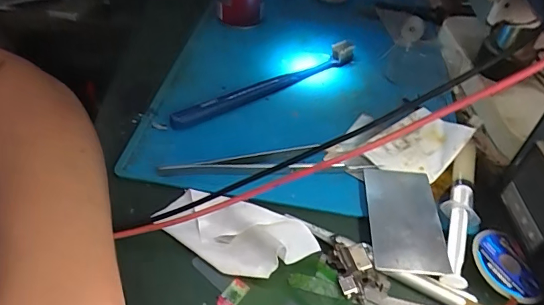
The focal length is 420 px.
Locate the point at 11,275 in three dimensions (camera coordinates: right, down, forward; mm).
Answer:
(-107, 50, 170)

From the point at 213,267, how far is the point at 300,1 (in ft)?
1.150

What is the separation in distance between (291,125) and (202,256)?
0.465ft

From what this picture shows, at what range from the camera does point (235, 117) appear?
33.5 centimetres

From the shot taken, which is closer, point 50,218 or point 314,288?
point 50,218

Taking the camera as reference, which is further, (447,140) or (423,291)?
(447,140)

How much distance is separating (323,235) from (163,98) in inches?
6.58

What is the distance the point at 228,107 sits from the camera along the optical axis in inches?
12.99

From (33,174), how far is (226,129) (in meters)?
0.147

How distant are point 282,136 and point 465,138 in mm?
139

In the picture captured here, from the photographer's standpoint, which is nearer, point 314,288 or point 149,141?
point 314,288

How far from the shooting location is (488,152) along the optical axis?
1.063 feet

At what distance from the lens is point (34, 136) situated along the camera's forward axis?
228 millimetres

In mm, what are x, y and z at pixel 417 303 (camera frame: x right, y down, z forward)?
(82, 85, 235)

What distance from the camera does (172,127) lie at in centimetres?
31.3

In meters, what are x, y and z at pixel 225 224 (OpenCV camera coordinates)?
(-0.029, 0.044, 0.256)

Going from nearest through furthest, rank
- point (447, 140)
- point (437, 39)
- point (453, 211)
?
point (453, 211)
point (447, 140)
point (437, 39)

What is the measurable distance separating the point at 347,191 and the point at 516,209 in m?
0.100

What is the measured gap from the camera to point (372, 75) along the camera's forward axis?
1.243 ft

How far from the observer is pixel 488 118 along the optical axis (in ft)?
1.117

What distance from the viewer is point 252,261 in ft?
0.781

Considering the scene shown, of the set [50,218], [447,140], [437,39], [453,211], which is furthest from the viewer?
[437,39]

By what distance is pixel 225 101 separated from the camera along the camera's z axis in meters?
0.326
